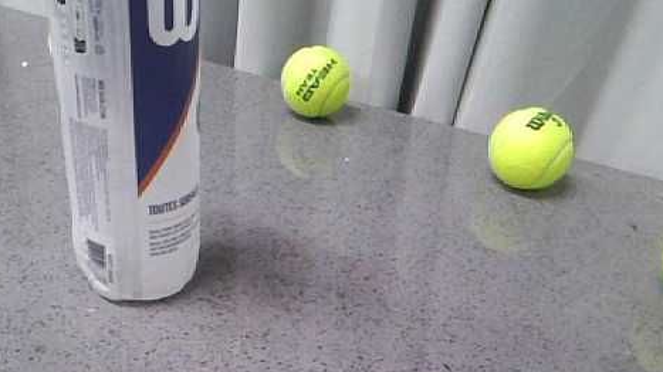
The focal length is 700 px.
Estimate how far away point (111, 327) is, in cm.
39.8
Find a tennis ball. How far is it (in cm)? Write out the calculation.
Pixel: (533, 151)
Edges: (489, 147), (572, 147)
Span in the image = 572 - 489 = 83 px
Physical span ~ 6.5 cm
Depth = focal length * physical span / span in the image = 700 * 6.5 / 83 = 54.8 cm
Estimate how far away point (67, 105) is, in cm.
34.8
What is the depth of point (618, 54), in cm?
64.2
